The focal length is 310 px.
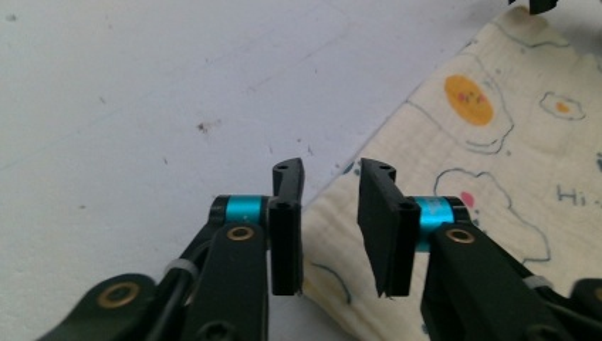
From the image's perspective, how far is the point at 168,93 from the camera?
0.178 m

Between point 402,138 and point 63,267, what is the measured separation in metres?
0.161

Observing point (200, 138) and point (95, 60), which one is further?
point (95, 60)

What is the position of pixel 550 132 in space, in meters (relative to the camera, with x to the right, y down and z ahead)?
(0.163, -0.025, 0.201)

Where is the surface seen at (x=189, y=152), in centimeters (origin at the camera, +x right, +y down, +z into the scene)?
(-5.6, -0.9, 15.6)

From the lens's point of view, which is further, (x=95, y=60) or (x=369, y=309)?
(x=95, y=60)

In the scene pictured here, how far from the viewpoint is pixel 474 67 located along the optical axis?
209mm

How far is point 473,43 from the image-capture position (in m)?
0.224

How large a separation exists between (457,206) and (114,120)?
0.543 ft

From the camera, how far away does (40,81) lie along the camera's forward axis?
0.559 ft

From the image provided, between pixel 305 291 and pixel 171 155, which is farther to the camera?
pixel 171 155

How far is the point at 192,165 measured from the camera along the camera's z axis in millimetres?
151

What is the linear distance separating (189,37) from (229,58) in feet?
0.115

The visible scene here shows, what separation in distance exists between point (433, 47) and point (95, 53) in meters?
0.242

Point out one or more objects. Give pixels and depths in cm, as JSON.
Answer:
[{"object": "cloth", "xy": [496, 142], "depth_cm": 18.6}]

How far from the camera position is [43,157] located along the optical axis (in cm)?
14.3

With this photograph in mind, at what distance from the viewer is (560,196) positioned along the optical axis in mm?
171

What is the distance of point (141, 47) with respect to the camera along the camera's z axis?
0.651 feet
